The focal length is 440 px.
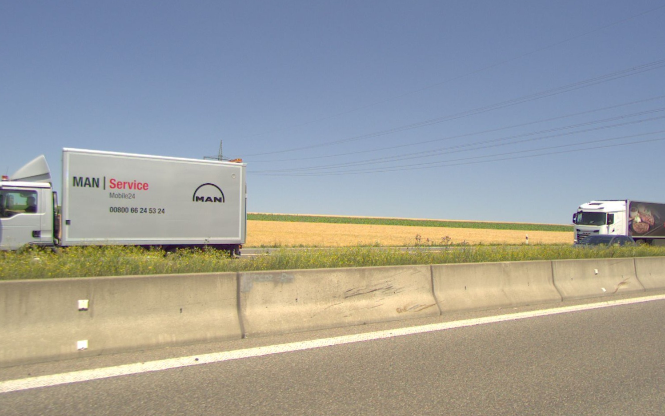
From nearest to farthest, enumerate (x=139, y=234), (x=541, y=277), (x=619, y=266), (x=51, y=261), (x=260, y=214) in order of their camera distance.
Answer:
(x=51, y=261) → (x=541, y=277) → (x=619, y=266) → (x=139, y=234) → (x=260, y=214)

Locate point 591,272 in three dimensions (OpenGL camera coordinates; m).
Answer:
(5.98, -1.45, -10.34)

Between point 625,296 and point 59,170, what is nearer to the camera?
point 625,296

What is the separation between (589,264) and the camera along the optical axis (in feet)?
34.1

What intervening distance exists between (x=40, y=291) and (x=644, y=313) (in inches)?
358

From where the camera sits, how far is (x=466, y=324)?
6.55 meters

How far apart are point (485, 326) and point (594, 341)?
53.5 inches

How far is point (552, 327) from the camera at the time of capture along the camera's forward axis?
6.47 meters

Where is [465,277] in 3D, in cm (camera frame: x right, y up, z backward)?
(242, -122, -806)

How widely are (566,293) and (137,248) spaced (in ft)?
28.3

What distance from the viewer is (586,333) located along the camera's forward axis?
20.2 feet

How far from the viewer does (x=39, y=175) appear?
1153 cm

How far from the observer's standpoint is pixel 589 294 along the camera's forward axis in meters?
9.78

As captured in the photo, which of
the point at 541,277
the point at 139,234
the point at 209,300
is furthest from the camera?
the point at 139,234

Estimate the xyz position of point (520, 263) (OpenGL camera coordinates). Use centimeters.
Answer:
(380, -108, -900)

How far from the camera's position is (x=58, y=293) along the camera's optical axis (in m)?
4.59

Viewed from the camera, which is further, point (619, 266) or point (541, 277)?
point (619, 266)

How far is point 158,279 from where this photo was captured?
5.20m

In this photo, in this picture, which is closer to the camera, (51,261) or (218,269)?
(218,269)

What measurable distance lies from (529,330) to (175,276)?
16.0 ft

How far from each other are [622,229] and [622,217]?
0.96 m

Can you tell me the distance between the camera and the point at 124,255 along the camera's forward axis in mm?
6118

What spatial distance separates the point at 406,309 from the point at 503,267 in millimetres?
2768
